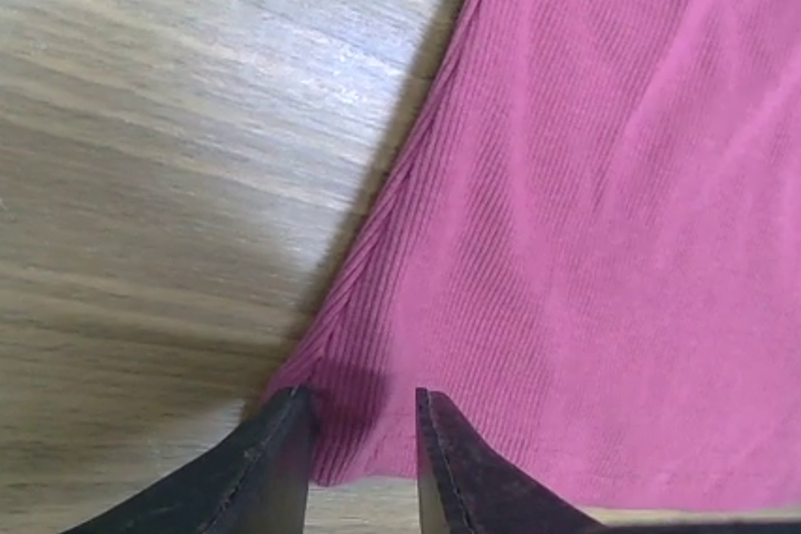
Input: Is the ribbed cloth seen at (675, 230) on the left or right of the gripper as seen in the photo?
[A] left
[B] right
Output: B
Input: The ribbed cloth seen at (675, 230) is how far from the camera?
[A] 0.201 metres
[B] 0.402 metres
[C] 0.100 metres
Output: A
